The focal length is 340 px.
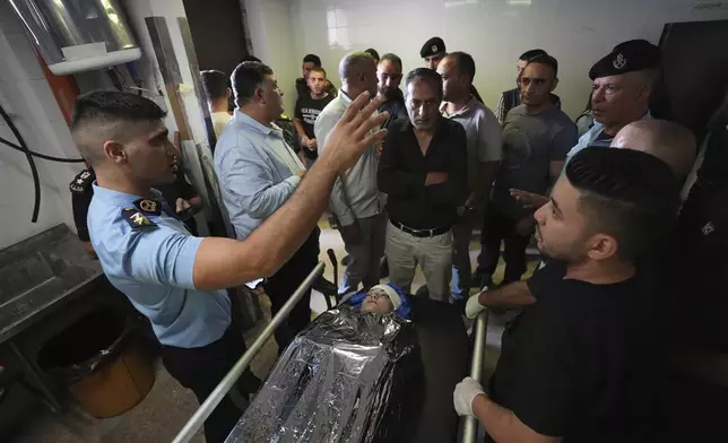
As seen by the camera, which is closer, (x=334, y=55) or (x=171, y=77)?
(x=171, y=77)

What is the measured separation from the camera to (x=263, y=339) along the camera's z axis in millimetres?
1249

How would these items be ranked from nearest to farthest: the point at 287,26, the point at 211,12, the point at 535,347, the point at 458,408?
the point at 535,347 → the point at 458,408 → the point at 211,12 → the point at 287,26

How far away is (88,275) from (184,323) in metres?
1.19

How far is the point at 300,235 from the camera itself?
0.90m

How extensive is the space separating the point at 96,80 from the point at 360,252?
6.79 ft

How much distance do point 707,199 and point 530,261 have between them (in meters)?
2.09

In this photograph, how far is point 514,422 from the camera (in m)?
0.85

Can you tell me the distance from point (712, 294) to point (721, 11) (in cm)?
368

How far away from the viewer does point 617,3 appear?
3320mm

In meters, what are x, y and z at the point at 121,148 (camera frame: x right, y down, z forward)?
(-0.77, -0.23, 1.08)

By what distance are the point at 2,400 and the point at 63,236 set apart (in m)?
0.96

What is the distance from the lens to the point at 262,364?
235 cm

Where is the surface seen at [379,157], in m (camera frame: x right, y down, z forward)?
(0.10, -0.41, 2.21)

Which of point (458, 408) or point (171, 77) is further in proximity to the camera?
point (171, 77)

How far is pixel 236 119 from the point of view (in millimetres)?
1848

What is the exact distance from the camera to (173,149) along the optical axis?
1258mm

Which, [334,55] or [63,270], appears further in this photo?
[334,55]

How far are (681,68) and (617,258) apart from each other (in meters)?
3.40

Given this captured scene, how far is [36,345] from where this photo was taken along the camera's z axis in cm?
196

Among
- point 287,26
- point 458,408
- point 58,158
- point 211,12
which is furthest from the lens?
point 287,26

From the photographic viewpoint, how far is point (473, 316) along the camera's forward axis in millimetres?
1473

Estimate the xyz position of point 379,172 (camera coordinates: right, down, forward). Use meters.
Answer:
(0.09, -0.29, 2.00)
